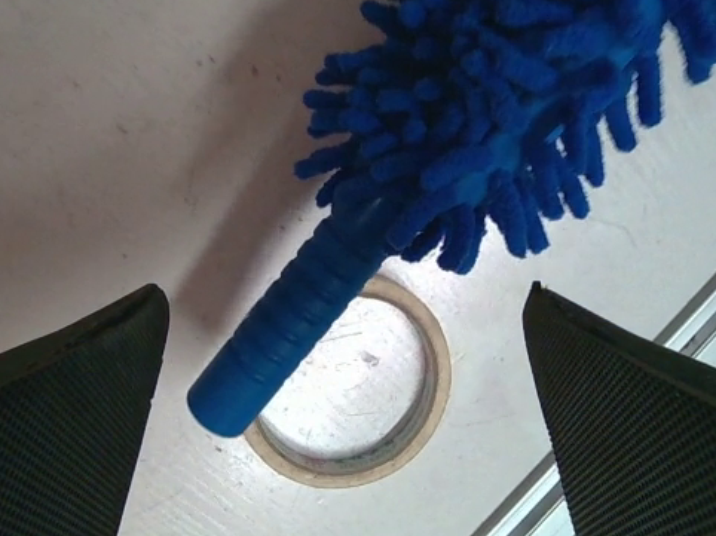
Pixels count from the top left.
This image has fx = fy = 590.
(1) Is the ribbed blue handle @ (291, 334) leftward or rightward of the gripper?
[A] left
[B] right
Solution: A
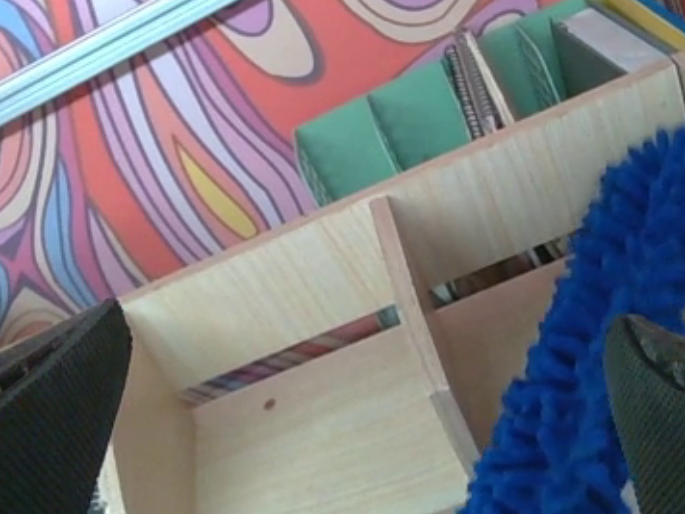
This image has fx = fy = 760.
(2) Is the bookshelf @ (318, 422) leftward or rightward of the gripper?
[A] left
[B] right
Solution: A
